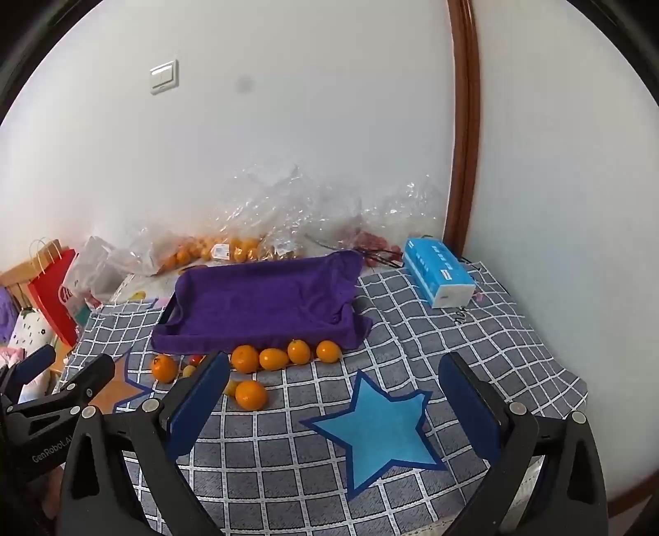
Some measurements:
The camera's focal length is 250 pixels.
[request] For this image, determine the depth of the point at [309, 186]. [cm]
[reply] 61.7 centimeters
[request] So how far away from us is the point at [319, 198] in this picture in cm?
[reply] 63.3 centimeters
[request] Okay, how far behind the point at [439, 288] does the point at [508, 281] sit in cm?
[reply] 11.2 centimeters
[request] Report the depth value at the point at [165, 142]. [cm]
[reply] 48.2 centimeters
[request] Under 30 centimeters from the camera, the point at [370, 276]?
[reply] nope
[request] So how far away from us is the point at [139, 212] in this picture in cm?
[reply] 56.6 centimeters
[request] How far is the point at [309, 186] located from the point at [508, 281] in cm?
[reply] 55.3 centimeters
